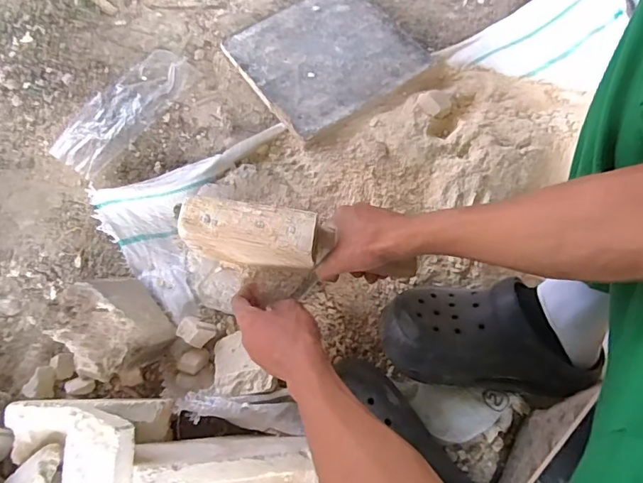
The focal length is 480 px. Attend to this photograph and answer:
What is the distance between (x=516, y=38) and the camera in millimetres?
755

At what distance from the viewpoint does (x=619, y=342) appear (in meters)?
0.395

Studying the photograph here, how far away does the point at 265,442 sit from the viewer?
0.533 metres

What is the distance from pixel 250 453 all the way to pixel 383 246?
0.820ft

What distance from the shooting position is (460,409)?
56.4 centimetres

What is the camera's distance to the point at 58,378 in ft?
2.011

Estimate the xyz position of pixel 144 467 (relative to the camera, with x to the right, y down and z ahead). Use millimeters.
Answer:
(-163, 208, 440)

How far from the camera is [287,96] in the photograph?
706 mm

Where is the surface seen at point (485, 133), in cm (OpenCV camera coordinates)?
(22.5, -14.9, 65.7)

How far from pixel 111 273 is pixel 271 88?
0.350 metres

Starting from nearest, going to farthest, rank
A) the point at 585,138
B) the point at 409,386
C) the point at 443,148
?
the point at 585,138 < the point at 409,386 < the point at 443,148

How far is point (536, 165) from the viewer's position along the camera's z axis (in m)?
0.644

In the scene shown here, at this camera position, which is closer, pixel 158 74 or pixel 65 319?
pixel 65 319

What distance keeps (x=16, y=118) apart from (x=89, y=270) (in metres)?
0.266

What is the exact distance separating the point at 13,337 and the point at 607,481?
26.61 inches

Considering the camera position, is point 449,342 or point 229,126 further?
point 229,126

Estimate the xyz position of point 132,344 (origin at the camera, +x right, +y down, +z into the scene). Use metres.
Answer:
(-0.218, 0.118, 0.550)

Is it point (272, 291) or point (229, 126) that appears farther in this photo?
point (229, 126)

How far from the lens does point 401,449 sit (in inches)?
12.36

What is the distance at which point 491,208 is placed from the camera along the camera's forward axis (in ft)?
1.329

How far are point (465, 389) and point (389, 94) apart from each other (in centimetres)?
42.0

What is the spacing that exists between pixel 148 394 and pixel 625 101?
0.596 m

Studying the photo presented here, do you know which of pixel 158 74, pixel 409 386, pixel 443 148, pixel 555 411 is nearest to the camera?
pixel 555 411
